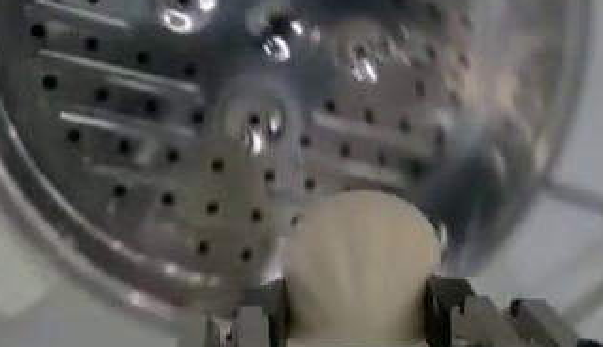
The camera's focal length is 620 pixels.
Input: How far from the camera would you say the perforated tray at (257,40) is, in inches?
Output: 12.8 in
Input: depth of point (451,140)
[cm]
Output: 35.5 cm
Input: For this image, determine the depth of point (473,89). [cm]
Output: 35.1 cm
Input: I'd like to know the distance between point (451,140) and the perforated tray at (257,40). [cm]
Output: 12.4 cm
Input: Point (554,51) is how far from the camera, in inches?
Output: 12.3 in
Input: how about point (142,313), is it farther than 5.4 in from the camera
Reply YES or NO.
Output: YES
